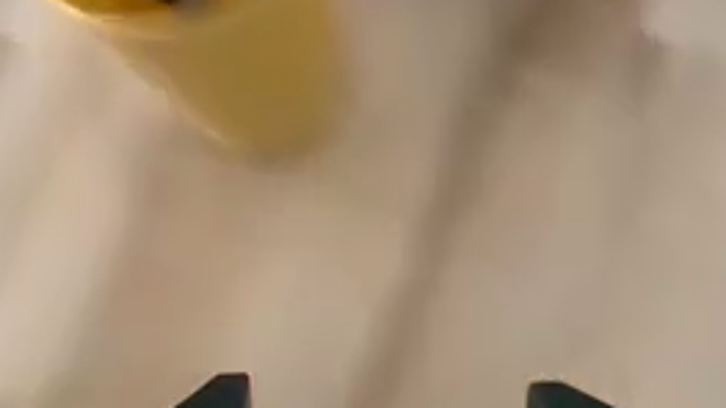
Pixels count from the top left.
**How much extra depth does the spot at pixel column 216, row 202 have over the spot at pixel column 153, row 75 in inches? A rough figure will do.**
I'd say 3 inches.

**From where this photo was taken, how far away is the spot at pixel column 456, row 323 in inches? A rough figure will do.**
Around 11 inches.

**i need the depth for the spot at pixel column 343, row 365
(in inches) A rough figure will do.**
The depth is 11 inches.

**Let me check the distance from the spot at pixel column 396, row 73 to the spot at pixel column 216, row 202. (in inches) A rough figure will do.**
Somewhere around 3 inches.

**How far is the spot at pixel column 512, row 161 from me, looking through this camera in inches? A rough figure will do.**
Roughly 12 inches.

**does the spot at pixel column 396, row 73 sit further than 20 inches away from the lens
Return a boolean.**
False

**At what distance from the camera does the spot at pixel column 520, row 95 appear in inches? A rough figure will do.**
Approximately 12 inches.

